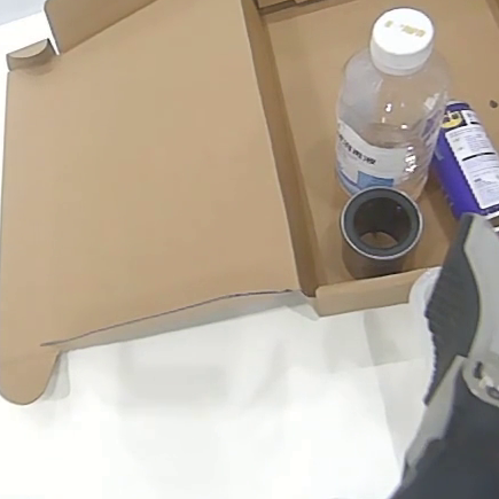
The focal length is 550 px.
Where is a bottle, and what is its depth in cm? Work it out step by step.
Position in the image: (392, 94)
Edge pixels: (341, 91), (442, 113)
Size in pixels = √((442 - 341)² + (113 - 91)²) = 103 px
True size ≈ 5.7 cm
Depth = focal length · true size / size in pixels = 550 · 5.7 / 103 = 30.4 cm
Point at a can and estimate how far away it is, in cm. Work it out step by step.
Position in the image: (469, 170)
Edge pixels: (441, 184), (497, 155)
Size in pixels = √((497 - 441)² + (184 - 155)²) = 63 px
True size ≈ 4.2 cm
Depth = focal length · true size / size in pixels = 550 · 4.2 / 63 = 36.7 cm
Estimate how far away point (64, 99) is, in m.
0.538
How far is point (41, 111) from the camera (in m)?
0.548
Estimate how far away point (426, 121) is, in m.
0.309
